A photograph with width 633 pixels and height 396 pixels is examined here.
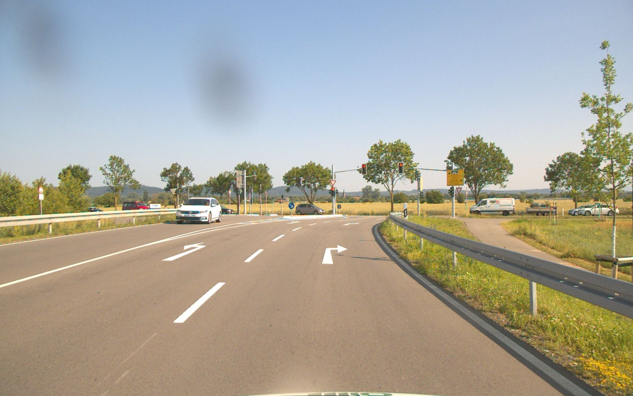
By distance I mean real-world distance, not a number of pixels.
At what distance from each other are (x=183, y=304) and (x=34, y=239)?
1298 cm

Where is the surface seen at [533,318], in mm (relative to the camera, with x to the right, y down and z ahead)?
(2711, 1506, 6796)

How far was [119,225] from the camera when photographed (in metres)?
26.6

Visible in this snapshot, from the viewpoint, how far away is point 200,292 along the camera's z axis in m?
8.37

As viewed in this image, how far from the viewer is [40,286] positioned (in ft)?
28.8

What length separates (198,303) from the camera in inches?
295

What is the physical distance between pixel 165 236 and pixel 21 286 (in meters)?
11.3

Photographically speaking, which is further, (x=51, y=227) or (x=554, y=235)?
(x=554, y=235)

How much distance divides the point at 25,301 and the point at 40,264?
4.54 m

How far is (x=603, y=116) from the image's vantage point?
421 inches

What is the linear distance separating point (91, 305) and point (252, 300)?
222 cm

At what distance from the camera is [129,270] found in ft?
35.7

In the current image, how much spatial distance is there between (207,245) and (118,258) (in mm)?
3889

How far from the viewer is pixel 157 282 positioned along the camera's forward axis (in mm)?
9174

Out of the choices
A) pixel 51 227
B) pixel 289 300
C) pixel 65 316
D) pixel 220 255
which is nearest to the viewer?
pixel 65 316

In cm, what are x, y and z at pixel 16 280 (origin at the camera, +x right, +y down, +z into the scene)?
(-541, 145, 943)

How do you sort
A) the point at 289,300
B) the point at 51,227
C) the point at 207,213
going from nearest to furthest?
the point at 289,300 < the point at 51,227 < the point at 207,213

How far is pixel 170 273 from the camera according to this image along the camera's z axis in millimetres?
10391

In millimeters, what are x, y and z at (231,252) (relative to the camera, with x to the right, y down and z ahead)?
(-2434, 1497, 14394)

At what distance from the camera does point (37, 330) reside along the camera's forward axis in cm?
596

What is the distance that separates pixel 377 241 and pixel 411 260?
566 centimetres

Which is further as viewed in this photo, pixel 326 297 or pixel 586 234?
pixel 586 234

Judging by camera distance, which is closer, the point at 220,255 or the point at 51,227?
the point at 220,255
